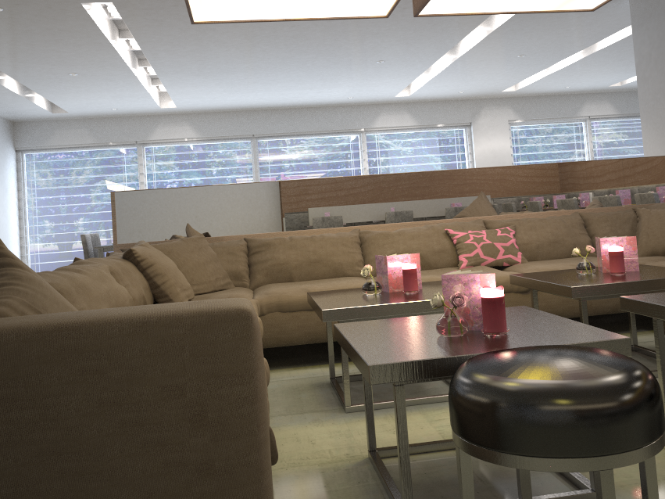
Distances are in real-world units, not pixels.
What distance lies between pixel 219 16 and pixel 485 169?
1.97 metres

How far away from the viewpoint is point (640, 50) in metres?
5.83

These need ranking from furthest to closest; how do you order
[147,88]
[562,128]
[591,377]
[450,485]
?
[562,128] → [147,88] → [450,485] → [591,377]

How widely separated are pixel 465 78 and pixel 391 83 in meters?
1.01

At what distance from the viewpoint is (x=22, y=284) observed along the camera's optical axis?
4.84 feet

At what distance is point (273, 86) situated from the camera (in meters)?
8.87

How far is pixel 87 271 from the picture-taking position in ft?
7.71

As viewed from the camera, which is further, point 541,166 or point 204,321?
point 541,166

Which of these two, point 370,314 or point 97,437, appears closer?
point 97,437

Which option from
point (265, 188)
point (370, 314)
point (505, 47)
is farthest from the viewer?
point (505, 47)

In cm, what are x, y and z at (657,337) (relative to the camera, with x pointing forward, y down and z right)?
(233, 29, 109)

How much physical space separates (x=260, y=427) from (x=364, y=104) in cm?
1003

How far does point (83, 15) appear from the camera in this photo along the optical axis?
538 cm

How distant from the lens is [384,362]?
1655 mm

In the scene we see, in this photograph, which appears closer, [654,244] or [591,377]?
[591,377]

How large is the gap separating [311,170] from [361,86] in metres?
2.01

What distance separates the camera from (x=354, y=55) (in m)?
7.44

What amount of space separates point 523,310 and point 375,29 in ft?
15.5

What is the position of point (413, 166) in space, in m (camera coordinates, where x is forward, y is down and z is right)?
(11.20, -1.34, 1.33)

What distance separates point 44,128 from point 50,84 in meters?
2.68

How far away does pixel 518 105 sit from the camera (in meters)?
11.2

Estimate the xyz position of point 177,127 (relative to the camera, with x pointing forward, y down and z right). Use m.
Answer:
(10.56, -1.88, -2.39)

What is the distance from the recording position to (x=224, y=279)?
3.87m
